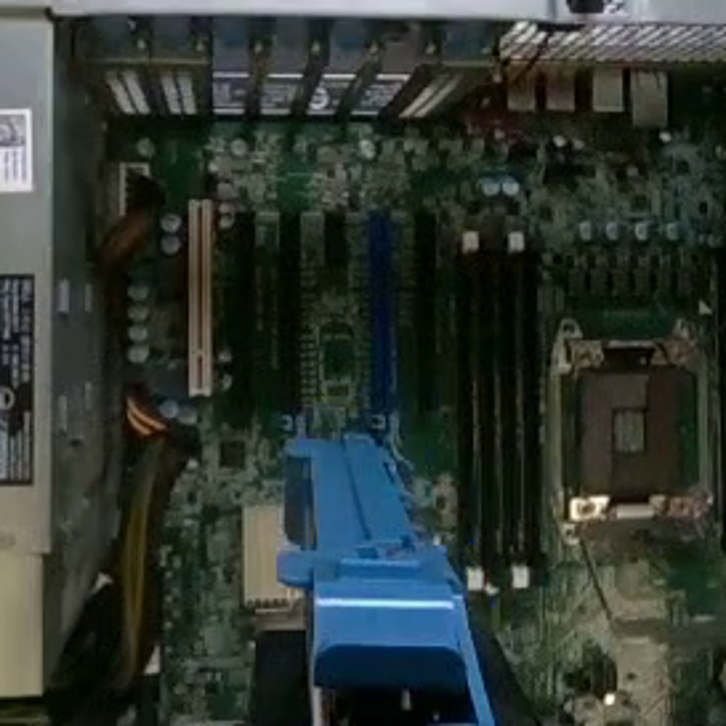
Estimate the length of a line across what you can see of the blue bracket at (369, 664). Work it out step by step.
Physical size: about 1.7 cm
Opposite edges: (311, 672), (475, 650)
Size in pixels = sqrt((475 - 311)^2 + (672 - 650)^2) = 165 px
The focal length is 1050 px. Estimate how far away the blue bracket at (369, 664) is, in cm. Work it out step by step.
Distance from the camera = focal length * physical size / size in pixels = 1050 * 1.7 / 165 = 10.8 cm
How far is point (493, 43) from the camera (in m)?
0.367
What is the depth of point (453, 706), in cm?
10.7
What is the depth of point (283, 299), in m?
0.472
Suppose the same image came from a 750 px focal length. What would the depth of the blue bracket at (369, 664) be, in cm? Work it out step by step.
Distance from the camera = focal length * physical size / size in pixels = 750 * 1.7 / 165 = 7.7 cm
